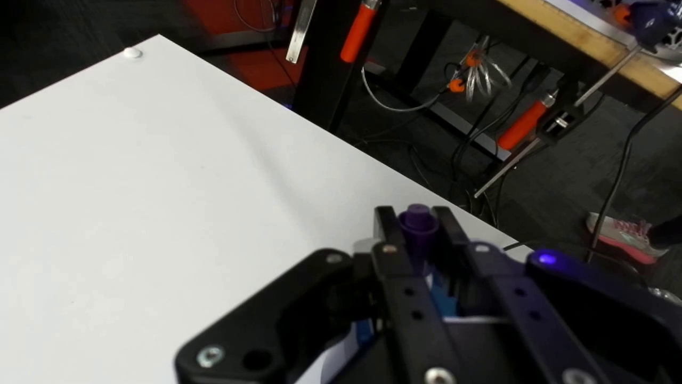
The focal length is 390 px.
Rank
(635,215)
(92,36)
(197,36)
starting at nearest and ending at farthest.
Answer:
(92,36) → (197,36) → (635,215)

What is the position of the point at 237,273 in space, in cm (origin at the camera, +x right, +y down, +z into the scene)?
(-6.5, 4.9, 23.9)

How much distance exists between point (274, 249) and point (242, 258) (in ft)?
0.07

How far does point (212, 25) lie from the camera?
1393 millimetres

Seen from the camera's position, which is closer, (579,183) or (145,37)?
(145,37)

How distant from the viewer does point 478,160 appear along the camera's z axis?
142.2cm

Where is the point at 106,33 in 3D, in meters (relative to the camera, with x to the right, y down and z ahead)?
(-0.727, -0.492, 1.202)

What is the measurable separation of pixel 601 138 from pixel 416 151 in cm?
114.3

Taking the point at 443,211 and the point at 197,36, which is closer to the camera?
the point at 443,211

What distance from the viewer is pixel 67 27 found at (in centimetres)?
116.5

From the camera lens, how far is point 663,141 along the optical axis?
2.09 m

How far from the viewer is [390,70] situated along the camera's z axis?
5.107ft

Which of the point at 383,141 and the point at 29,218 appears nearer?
the point at 29,218

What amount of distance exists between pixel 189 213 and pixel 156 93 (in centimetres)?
11.5

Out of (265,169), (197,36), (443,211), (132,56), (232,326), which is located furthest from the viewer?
(197,36)

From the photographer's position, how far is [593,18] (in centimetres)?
36.9

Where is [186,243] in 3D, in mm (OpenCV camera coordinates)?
(-96, 31, 240)

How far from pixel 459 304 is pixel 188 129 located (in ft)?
0.79

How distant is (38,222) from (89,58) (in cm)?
112.7

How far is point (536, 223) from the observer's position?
136.7 centimetres

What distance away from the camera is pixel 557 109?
0.40m

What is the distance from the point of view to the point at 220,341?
86mm

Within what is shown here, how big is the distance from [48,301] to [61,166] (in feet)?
0.29
